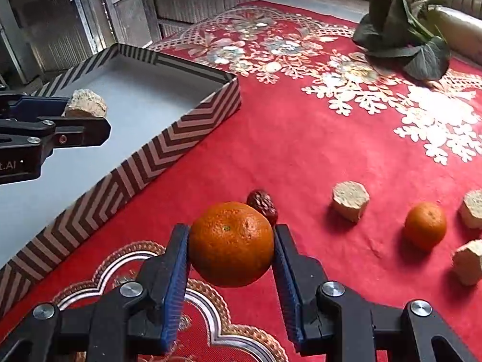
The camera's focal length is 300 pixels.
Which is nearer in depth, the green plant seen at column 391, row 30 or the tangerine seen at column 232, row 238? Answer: the tangerine
